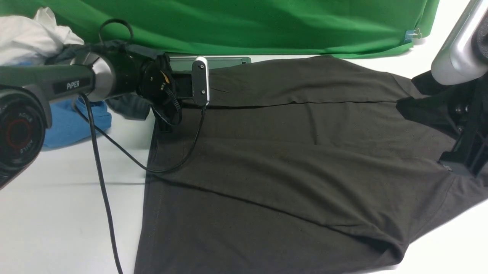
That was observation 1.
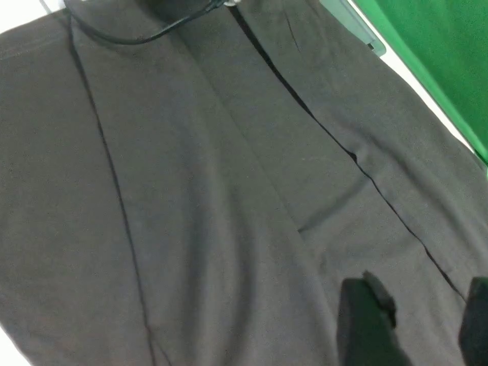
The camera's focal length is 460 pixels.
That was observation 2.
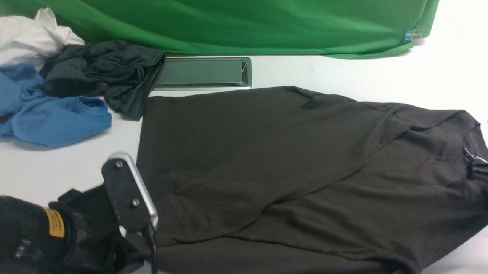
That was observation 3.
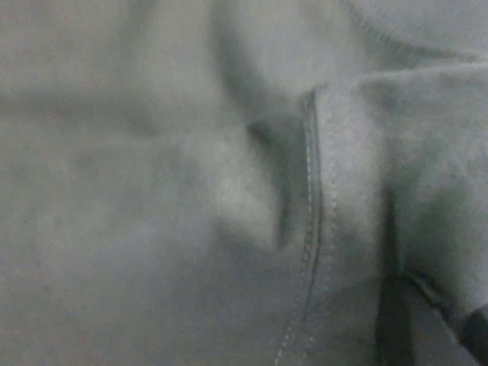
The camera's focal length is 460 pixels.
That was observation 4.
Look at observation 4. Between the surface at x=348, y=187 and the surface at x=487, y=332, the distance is 4.6 cm.
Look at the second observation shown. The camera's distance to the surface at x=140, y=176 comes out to 40.8 cm.
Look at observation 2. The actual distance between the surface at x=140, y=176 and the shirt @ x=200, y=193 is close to 5.5 cm.
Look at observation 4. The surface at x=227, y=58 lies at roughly 15.8 cm from the camera.
